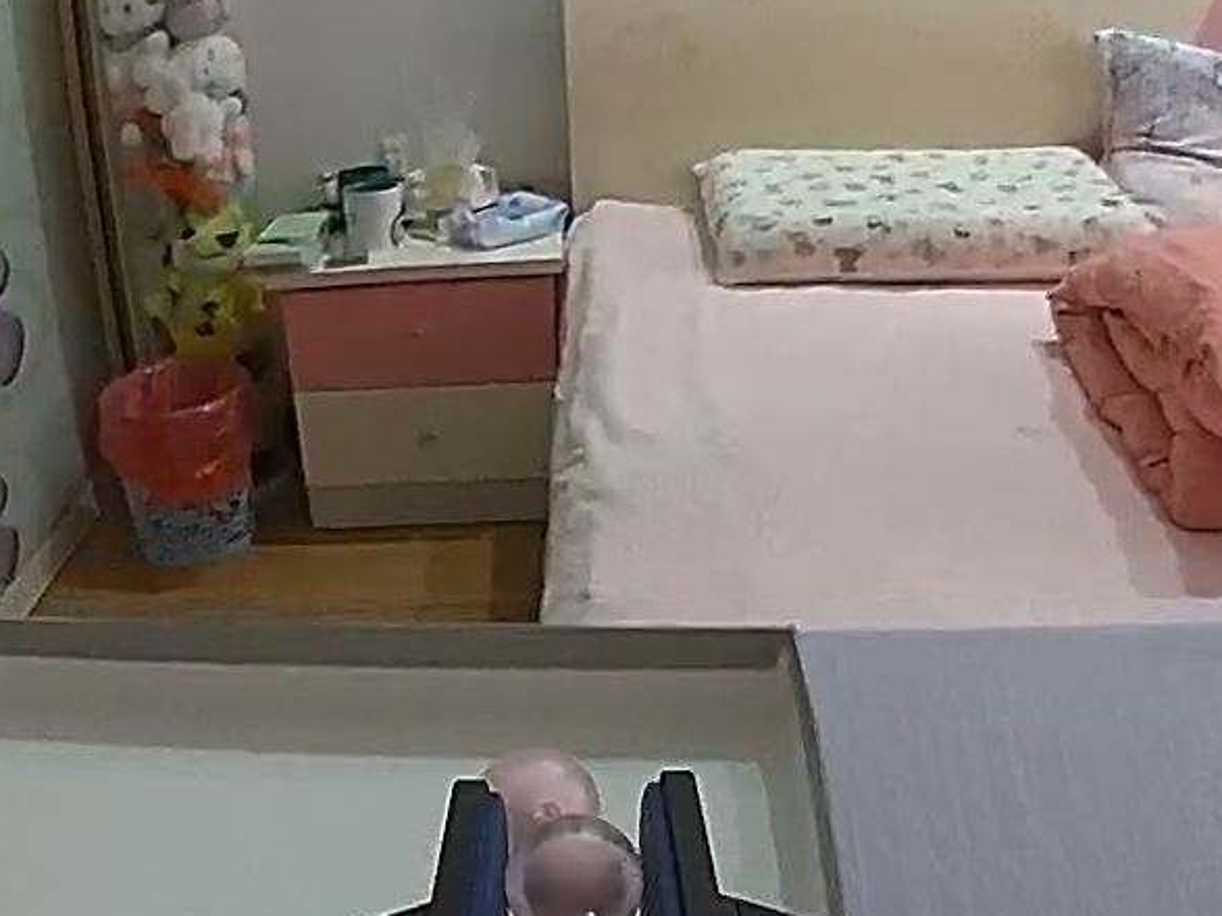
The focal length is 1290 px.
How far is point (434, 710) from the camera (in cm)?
40.6
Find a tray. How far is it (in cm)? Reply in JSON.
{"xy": [15, 867], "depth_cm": 35.1}
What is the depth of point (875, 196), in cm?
186.0
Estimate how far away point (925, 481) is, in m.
1.26
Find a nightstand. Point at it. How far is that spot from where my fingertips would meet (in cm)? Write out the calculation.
Where the fingertips would meet: pixel (584, 850), depth ≈ 12.9 cm
Nightstand: pixel (421, 359), depth ≈ 203.1 cm
Ahead = object depth - fingertip depth = 203.1 - 12.9 = 190.2 cm
Right of the fingertips ≈ -24.3 cm
Down from the fingertips ≈ -25.3 cm
Distance = √(ahead² + right² + down²) = √(190.2² + (-24.3)² + (-25.3)²) = 193.4 cm
